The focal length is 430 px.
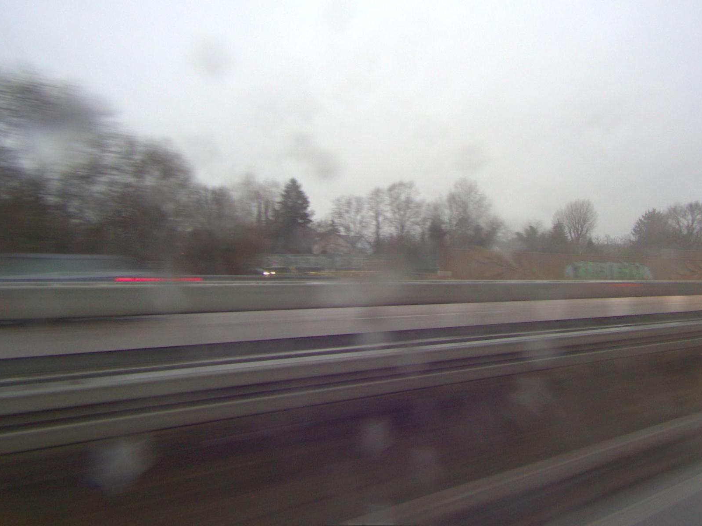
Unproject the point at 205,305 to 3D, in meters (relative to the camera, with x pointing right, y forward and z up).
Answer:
(-0.95, 2.87, -0.27)

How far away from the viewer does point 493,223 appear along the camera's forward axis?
7764cm

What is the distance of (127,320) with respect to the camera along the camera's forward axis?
8.79 ft

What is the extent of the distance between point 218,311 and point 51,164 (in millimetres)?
24177

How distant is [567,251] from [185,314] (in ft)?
165

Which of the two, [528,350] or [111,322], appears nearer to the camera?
[111,322]

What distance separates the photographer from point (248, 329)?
308 centimetres

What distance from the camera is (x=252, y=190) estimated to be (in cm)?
3932

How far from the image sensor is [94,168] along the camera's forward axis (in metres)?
26.1

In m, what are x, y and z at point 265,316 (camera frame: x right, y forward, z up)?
(-0.60, 3.06, -0.36)

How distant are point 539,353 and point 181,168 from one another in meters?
32.6

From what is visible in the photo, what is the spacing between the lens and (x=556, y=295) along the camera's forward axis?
4532mm

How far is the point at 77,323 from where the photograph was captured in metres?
2.55

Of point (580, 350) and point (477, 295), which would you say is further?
point (580, 350)

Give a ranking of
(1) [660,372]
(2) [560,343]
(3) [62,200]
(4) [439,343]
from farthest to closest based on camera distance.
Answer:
1. (3) [62,200]
2. (1) [660,372]
3. (2) [560,343]
4. (4) [439,343]

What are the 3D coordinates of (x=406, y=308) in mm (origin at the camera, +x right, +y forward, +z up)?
(491, 3812, -387)

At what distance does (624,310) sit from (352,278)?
15.4 feet

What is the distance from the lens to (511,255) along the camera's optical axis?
43.3 metres

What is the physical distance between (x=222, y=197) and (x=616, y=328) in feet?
116

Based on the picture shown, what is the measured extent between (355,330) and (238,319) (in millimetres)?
1287

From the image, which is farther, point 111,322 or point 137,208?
point 137,208

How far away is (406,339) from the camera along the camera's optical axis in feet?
12.8

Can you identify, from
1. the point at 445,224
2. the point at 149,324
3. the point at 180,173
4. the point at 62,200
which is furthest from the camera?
the point at 445,224
